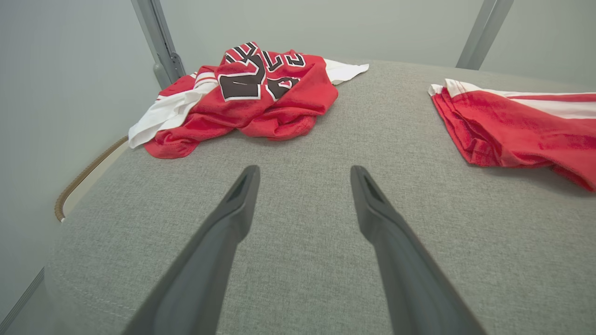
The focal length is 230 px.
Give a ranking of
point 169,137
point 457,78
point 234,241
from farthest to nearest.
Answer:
point 457,78
point 169,137
point 234,241

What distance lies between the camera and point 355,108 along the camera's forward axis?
0.30 m

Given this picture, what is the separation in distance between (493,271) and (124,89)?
81.0 cm

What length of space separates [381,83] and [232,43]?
613mm

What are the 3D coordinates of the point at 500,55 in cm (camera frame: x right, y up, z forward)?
(59.9, 30.8, 63.8)

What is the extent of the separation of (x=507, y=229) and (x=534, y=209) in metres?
0.04

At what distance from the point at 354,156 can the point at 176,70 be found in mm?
858

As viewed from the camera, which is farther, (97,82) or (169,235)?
(97,82)

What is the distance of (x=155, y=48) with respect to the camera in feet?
2.33

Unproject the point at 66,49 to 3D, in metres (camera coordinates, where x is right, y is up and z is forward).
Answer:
(-0.481, 0.231, 0.446)

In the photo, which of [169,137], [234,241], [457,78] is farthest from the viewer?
[457,78]

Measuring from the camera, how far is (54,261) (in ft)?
0.63

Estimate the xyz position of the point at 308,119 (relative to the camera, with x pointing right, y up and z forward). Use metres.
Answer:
(0.012, 0.045, 0.256)

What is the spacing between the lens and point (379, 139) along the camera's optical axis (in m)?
0.25

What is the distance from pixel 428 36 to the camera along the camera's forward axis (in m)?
0.64

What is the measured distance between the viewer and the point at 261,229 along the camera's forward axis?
0.626ft

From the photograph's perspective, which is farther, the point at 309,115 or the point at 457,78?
the point at 457,78

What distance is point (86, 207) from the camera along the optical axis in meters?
0.22

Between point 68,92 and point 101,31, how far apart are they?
0.583 feet

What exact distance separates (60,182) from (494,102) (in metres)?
0.75

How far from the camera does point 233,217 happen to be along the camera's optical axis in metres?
0.08

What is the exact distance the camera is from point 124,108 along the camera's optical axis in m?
0.61

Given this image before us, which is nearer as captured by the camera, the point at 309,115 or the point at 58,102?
the point at 309,115
